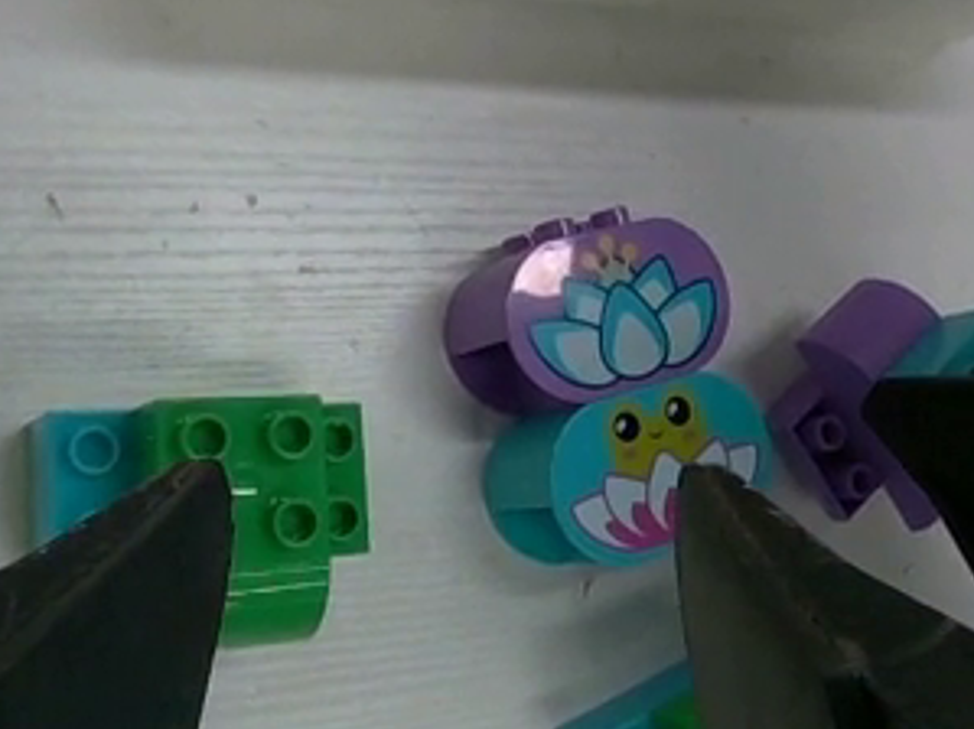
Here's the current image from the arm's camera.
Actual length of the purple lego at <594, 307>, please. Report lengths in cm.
6.8
